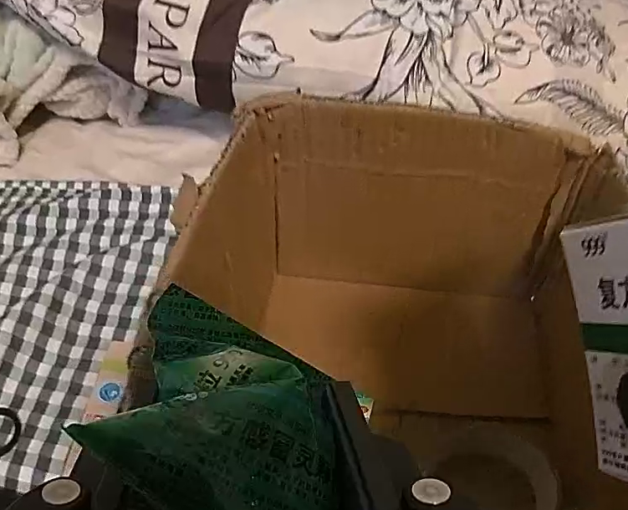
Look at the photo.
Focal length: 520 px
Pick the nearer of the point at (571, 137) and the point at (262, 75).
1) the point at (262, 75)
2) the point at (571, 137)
2) the point at (571, 137)
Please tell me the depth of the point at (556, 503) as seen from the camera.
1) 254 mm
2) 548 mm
1) 254 mm
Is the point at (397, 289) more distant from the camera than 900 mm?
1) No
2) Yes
1) No
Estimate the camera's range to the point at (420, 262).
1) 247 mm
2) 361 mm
2) 361 mm
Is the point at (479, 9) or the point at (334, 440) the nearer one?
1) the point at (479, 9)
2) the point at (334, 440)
2) the point at (334, 440)
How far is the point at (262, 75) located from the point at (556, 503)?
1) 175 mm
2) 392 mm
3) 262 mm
2) 392 mm
